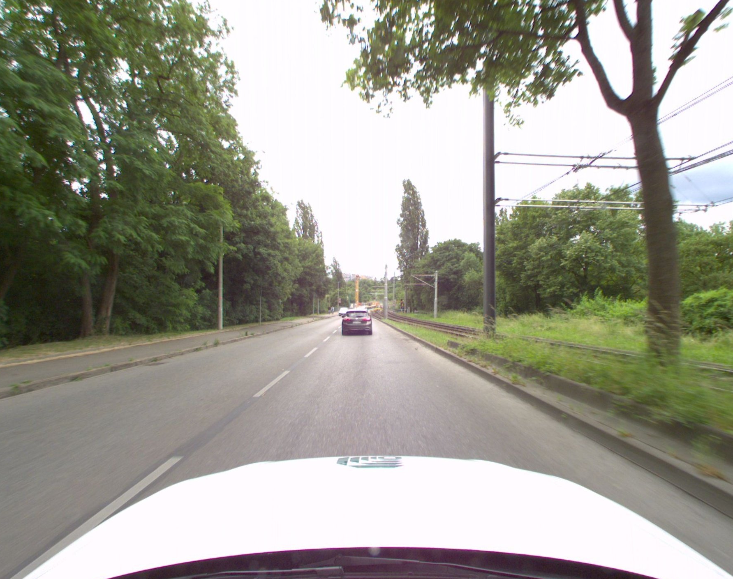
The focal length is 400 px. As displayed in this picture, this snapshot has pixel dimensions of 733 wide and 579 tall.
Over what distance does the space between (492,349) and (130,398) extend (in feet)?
26.4

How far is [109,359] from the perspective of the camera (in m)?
11.5

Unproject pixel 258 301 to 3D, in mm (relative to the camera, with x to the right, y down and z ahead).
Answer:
(-9544, 1078, 34896)

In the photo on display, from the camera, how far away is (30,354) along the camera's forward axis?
36.6 ft

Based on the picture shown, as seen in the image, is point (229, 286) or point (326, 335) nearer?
point (326, 335)

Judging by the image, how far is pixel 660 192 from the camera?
19.3ft

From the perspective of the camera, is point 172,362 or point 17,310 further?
point 17,310

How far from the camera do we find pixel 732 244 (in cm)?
3061

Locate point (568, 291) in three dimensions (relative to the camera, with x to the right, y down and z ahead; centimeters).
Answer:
(1722, 18, 3426)

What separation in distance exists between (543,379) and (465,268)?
5400 cm

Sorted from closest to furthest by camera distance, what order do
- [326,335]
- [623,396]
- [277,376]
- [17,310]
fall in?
1. [623,396]
2. [277,376]
3. [17,310]
4. [326,335]

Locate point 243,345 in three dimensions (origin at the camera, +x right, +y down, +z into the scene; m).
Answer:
(-5.50, 2.49, 17.63)

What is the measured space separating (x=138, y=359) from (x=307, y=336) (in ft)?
38.4

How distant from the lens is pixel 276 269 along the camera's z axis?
27.0 m

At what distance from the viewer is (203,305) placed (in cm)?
2691

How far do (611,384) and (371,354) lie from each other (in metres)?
8.95

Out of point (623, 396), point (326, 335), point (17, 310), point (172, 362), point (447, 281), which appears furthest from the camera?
point (447, 281)

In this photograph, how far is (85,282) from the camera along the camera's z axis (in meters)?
15.7

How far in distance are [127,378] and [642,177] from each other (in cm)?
1087

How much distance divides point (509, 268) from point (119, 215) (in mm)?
35157

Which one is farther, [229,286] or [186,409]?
[229,286]

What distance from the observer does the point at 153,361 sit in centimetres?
1227

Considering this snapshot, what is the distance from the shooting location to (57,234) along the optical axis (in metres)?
12.1
